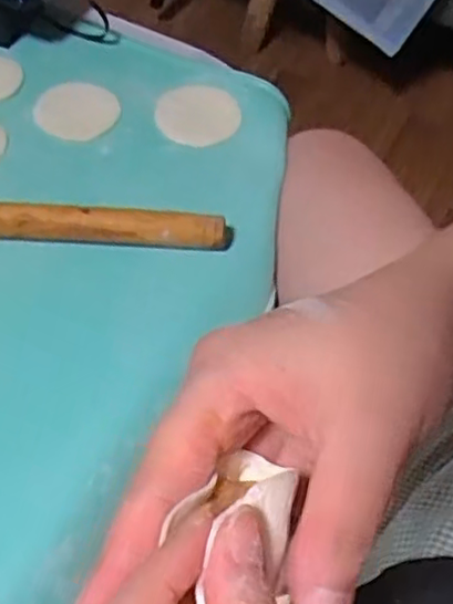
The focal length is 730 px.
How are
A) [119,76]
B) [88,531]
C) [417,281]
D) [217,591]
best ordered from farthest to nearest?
1. [119,76]
2. [88,531]
3. [417,281]
4. [217,591]

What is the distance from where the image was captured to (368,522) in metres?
0.184

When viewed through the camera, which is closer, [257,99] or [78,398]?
[78,398]

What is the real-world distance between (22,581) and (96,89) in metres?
0.436

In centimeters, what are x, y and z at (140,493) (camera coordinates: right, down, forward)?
(-2.3, 5.1, 19.0)

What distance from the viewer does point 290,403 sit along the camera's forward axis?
0.197 metres

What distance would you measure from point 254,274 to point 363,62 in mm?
932

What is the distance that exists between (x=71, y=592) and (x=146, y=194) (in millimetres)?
323

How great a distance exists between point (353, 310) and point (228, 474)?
6.0cm

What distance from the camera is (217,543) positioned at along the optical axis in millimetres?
171

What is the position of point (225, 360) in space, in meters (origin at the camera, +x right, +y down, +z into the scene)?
(0.000, 0.016, 0.202)

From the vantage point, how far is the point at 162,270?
0.556m

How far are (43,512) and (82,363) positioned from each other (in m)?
0.108

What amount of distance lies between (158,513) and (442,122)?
140.6 cm

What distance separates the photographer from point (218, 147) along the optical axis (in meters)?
0.626

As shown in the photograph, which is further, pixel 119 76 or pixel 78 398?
pixel 119 76

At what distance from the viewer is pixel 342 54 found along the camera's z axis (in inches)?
55.19

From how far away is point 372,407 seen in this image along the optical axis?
0.192m

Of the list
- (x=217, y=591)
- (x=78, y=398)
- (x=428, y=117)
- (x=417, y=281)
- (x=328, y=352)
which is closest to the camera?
(x=217, y=591)

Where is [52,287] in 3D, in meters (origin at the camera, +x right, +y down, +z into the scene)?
(-0.126, -0.010, 0.531)

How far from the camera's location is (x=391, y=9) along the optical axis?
3.925 feet

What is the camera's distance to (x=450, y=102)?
141.7cm
